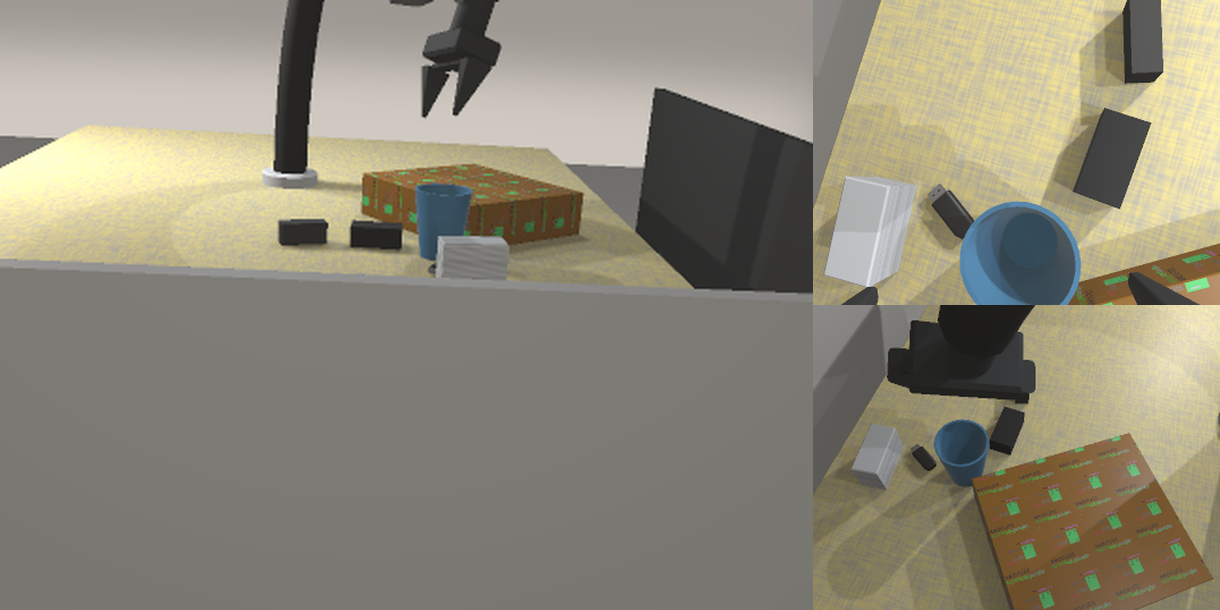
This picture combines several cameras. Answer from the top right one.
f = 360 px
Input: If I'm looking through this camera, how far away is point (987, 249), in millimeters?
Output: about 251 millimeters
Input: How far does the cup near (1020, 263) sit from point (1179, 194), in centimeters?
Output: about 13.3 centimeters
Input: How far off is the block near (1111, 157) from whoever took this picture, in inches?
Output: about 10.3 inches
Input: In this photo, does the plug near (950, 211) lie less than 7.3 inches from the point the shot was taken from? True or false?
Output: false
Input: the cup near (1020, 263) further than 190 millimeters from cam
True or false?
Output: true
